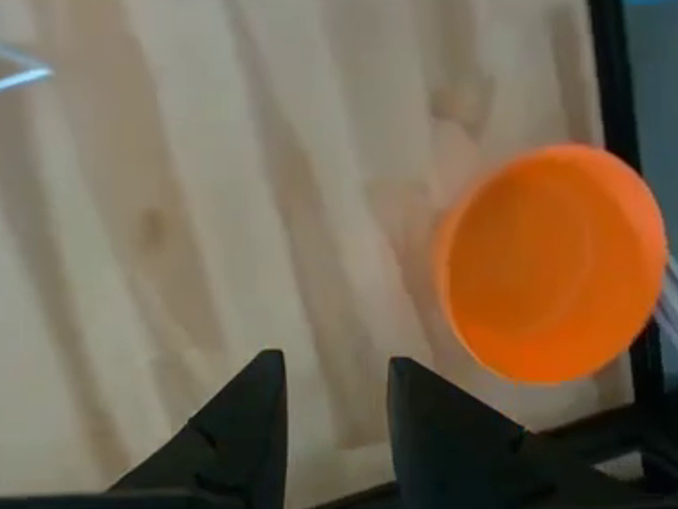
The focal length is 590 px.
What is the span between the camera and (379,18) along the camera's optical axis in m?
0.30

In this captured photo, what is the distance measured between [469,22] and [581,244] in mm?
134

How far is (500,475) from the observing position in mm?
65

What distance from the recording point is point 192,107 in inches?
11.33

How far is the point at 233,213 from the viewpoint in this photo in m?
0.30

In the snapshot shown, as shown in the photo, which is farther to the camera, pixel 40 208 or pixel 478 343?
pixel 478 343

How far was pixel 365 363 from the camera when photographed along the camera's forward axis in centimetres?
33.5

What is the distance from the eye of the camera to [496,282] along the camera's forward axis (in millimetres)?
330

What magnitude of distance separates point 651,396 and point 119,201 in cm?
32.8

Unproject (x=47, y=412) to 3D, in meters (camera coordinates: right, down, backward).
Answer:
(-0.155, 0.084, -0.294)

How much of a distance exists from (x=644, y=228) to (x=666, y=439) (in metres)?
0.13

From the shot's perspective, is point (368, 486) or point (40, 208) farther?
point (368, 486)

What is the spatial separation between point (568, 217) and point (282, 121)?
165 mm

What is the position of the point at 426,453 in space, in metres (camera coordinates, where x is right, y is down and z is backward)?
(0.012, 0.029, -0.084)

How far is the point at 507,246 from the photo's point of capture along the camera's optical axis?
1.082ft

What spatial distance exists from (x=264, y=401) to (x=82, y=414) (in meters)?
0.26

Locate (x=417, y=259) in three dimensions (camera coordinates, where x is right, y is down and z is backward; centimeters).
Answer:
(4.3, 0.3, -33.1)

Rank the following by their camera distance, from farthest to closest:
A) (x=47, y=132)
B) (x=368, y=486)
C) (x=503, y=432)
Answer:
(x=368, y=486) → (x=47, y=132) → (x=503, y=432)

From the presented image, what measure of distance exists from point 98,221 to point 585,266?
261 mm

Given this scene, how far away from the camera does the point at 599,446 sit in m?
0.37

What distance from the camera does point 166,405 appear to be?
1.017 feet

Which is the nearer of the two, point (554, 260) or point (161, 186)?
point (161, 186)

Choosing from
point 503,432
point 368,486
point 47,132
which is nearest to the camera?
point 503,432
